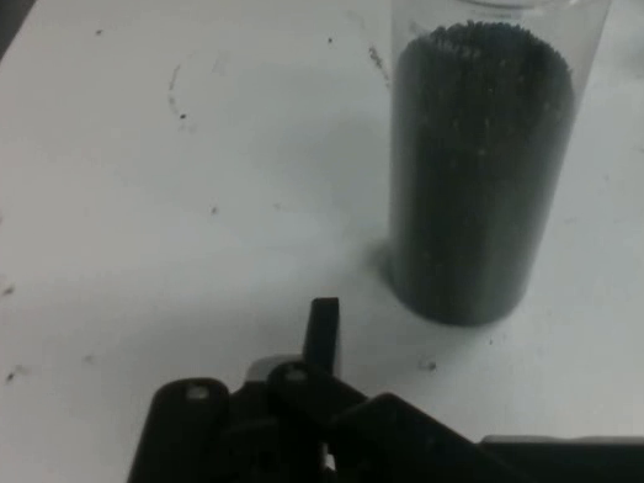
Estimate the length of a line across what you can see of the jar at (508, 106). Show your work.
Physical size ≈ 6.0 cm
Edge pixels: (392, 103), (576, 109)
Size in the image = sqrt((576 - 392)^2 + (109 - 103)^2) = 184 px
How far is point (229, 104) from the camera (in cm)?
40.9
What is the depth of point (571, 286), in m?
0.33
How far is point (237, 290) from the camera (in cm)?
33.0
